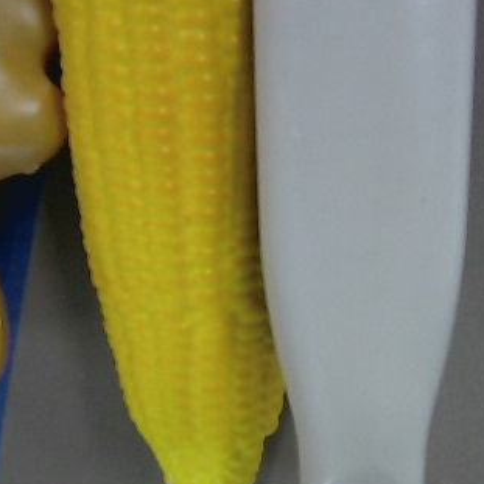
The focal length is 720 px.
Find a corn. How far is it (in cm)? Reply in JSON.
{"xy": [171, 196], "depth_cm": 13.6}
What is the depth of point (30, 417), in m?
0.198
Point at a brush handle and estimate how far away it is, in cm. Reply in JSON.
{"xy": [364, 196], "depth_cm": 11.1}
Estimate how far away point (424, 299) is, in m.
0.115
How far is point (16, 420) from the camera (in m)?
0.198
